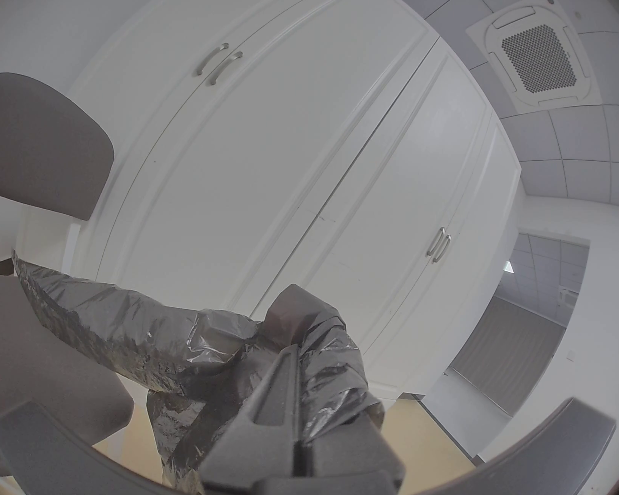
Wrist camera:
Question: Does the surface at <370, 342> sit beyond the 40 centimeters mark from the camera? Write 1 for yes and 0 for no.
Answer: 1

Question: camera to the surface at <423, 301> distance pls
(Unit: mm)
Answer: The camera is 617 millimeters from the surface at <423, 301>.

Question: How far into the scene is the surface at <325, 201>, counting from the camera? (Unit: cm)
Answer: 45.3 centimeters or so.

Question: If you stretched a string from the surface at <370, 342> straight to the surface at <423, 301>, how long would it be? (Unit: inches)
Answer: Best guess: 9.1 inches.

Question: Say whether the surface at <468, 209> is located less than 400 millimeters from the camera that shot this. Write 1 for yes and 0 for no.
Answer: 0

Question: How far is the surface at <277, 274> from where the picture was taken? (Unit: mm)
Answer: The surface at <277, 274> sits about 459 millimeters away.

